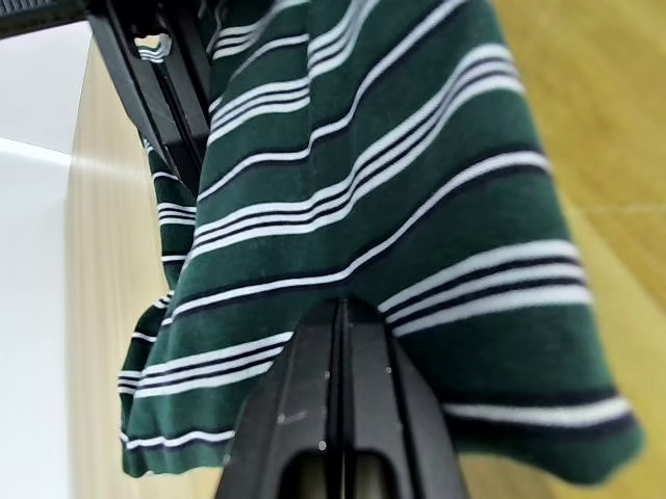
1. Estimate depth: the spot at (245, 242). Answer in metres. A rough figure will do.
about 0.11 metres
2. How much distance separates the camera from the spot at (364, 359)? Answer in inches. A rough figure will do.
about 3 inches
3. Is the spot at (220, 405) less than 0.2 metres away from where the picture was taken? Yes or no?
yes
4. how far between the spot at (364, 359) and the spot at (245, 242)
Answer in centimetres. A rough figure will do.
about 7 centimetres
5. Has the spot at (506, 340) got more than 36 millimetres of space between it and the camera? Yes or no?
yes
